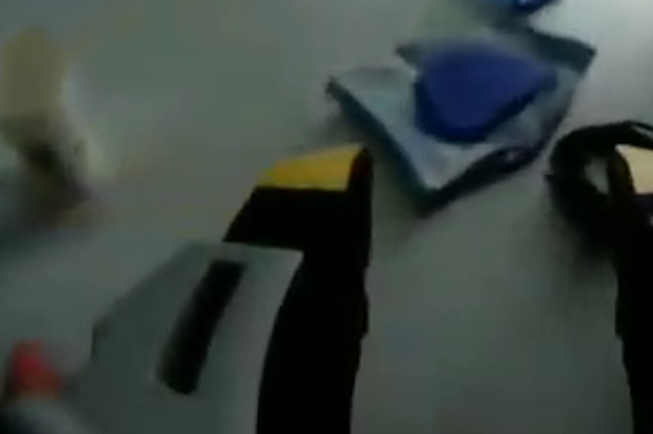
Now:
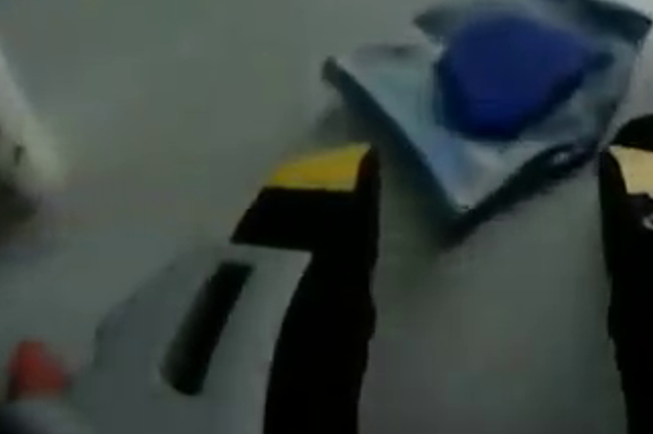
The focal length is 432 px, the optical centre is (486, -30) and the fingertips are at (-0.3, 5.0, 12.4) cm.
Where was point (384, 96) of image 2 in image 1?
[375, 107]
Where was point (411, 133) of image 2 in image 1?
[395, 134]
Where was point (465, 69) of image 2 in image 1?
[437, 89]
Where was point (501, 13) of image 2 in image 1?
[467, 46]
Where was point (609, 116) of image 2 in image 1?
[554, 126]
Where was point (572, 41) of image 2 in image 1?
[526, 68]
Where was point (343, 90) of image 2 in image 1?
[342, 102]
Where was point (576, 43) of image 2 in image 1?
[529, 70]
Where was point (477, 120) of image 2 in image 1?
[447, 126]
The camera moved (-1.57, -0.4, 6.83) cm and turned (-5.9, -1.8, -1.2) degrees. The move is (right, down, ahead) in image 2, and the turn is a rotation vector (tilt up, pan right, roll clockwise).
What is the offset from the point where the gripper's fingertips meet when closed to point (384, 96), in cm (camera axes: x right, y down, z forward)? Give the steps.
In image 1: (375, 107)
Lens distortion: too large to triangulate
Estimated depth ≈ 20.0 cm
Right of the camera ≈ -5.0 cm
Down from the camera ≈ 6.1 cm
Offset = (right, down, depth) - fingertips = (-5.0, 6.1, 20.0) - (-0.3, 5.0, 12.4) = (-4.7, 1.1, 7.6) cm
Between the fingers? no
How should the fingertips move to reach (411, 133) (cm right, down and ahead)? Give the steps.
In image 1: (395, 134)
Lens distortion: small
Corrected for the turn = (395, 134) rotated by (5.9, 1.8, 1.2) degrees = (409, 82)
Disparity in y = 82 - 133 = -51 px
Pixels from centre = 82 - (-30) = 112 px
Depth = (focal length · move down - pixels from centre · move ahead) / disparity = (432 · (-0.4) - 112 · 6.83) / (-51) = (-172.8 - 764.96) / (-51) = -937.76 / (-51) = 18.4 cm
Right of the camera ≈ -3.4 cm
Down from the camera ≈ 7.4 cm
Offset = (right, down, depth) - fingertips = (-3.4, 7.4, 18.4) - (-0.3, 5.0, 12.4) = (-3.1, 2.4, 6.0) cm
Between the fingers? no
